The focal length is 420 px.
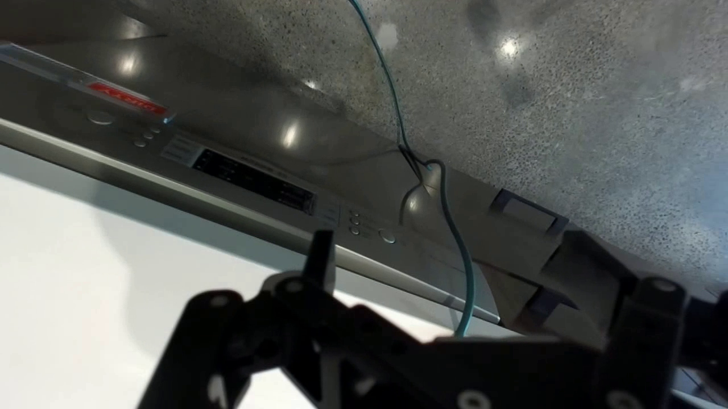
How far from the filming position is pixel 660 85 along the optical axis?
1185mm

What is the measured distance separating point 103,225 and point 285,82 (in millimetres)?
843

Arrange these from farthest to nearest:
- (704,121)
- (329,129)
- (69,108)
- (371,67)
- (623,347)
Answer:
(704,121) > (371,67) > (329,129) > (69,108) > (623,347)

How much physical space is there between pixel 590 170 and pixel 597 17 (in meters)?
0.437

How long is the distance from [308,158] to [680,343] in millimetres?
581

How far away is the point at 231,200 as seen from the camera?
37.5cm

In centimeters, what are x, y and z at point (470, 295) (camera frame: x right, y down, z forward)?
(10.0, 8.7, 40.4)

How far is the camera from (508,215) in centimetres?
100.1

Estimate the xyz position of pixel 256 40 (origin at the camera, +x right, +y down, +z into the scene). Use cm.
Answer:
(-27.5, -41.3, 103.8)

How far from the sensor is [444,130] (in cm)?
117.8

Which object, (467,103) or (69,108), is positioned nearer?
(69,108)

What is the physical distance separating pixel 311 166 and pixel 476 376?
54.7cm

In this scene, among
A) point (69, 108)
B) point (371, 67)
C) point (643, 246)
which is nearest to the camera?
point (69, 108)

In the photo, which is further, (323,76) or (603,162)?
(603,162)

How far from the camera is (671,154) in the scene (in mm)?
1283

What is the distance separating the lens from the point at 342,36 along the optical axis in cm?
105.0

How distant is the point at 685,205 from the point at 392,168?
1108 mm

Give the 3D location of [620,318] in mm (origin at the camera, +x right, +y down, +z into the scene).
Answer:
(57, 26, 95)

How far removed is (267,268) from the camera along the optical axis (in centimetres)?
34.3

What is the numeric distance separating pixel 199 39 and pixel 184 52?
0.168 metres

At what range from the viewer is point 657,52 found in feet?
3.756

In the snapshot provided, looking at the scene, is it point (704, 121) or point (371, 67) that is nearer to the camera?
point (371, 67)

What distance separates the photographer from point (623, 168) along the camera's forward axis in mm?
1288
